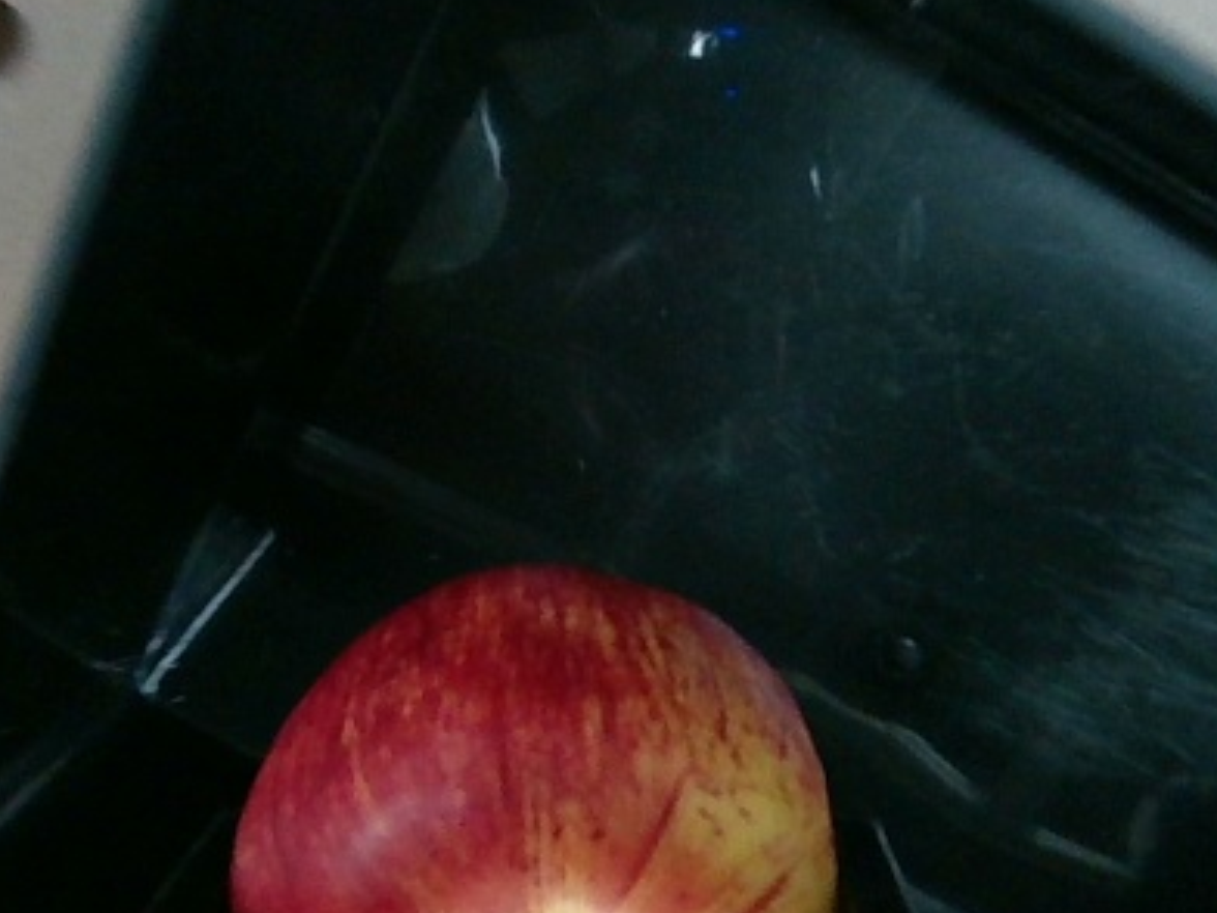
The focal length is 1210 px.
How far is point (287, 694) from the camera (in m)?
0.295
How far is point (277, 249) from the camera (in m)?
0.225
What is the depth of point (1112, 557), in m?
0.256
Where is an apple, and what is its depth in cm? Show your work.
Position in the image: (529, 858)
Edges: (231, 872), (836, 872)
Apparent span = 836 − 231 = 605 px
Real span ≈ 6.7 cm
Depth = focal length × real span ÷ apparent span = 1210 × 6.7 ÷ 605 = 13.4 cm
